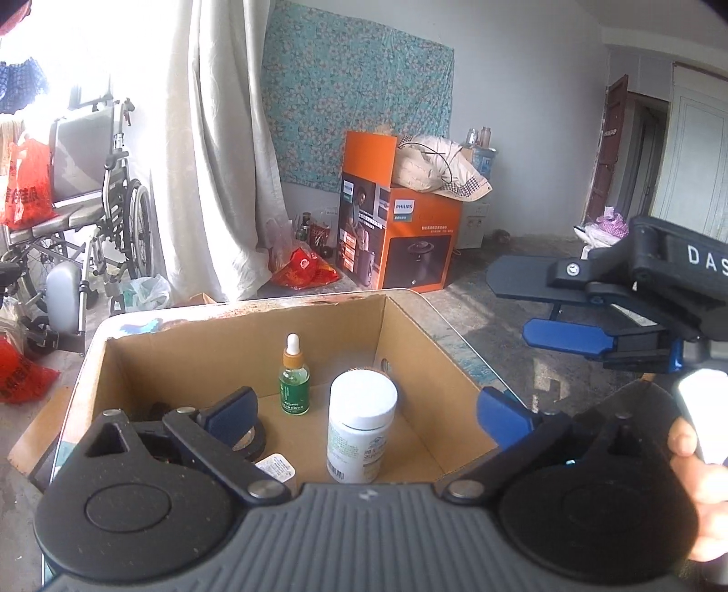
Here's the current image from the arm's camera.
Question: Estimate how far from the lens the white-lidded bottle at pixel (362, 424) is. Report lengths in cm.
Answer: Depth: 24.5 cm.

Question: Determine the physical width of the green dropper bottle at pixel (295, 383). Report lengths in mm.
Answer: Looks like 31 mm.

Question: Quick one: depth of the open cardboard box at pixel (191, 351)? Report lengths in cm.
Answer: Roughly 31.2 cm from the viewpoint.

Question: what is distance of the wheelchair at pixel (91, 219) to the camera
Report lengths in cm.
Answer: It's roughly 87.9 cm from the lens.

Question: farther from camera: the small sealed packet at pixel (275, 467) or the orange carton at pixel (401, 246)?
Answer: The orange carton lies farther out.

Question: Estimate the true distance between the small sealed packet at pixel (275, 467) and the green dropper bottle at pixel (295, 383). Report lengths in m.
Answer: Around 0.104 m.

